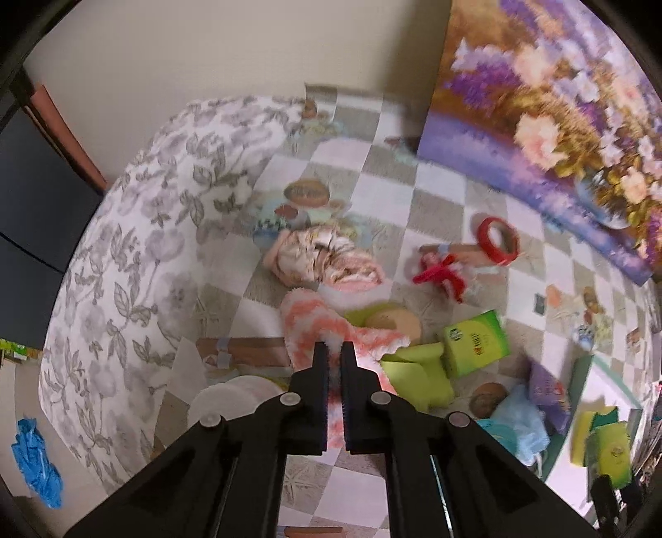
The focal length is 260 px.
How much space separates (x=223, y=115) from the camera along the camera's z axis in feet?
1.123

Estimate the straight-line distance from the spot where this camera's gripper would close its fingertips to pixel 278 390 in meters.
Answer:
0.051

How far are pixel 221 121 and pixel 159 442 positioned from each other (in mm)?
469

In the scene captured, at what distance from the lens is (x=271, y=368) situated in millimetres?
214

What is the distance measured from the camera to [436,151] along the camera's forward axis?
272 millimetres

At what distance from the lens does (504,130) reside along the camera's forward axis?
0.685ft

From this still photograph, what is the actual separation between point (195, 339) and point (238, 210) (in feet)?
0.490

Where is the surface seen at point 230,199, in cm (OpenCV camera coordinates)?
(-11.9, -10.2, 27.6)

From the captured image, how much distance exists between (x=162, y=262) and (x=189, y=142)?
0.220 metres

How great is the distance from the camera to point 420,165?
0.944 ft

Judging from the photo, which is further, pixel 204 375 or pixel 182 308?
pixel 182 308

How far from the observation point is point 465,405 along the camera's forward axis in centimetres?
19.7

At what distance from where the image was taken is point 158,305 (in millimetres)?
235

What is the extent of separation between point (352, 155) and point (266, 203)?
0.412 ft

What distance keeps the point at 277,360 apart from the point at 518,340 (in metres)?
0.249

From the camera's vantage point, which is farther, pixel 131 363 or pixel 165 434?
pixel 131 363

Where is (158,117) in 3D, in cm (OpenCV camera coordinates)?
(-38.3, -37.2, 37.7)

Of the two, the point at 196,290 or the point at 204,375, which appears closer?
the point at 204,375

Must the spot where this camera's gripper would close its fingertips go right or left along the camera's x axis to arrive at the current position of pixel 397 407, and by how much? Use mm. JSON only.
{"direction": "right", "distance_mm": 20}

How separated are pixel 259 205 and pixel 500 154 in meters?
0.306

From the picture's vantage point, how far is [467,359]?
189 millimetres

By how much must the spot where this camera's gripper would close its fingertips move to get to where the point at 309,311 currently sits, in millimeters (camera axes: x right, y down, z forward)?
(-11, -19, 11)

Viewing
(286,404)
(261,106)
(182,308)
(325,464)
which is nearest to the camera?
(286,404)

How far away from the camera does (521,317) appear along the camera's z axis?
0.221m

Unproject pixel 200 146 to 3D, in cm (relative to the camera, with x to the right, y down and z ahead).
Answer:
(-20.2, -21.5, 31.6)

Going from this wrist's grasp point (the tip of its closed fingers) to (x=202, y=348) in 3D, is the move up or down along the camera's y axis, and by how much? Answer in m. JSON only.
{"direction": "down", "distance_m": 0.028}

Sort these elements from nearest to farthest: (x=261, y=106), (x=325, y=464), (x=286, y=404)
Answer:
1. (x=286, y=404)
2. (x=325, y=464)
3. (x=261, y=106)
